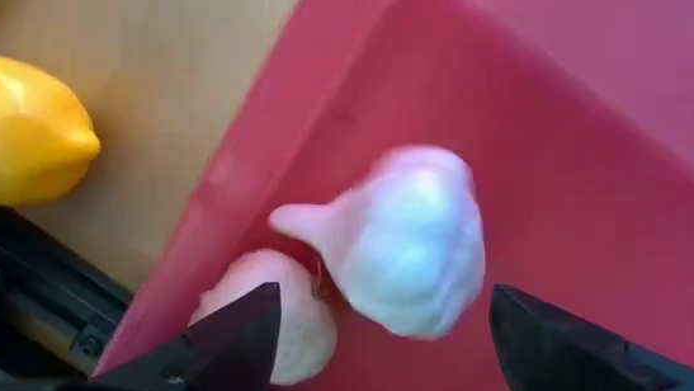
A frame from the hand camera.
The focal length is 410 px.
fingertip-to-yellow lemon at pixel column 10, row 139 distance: 0.119 m
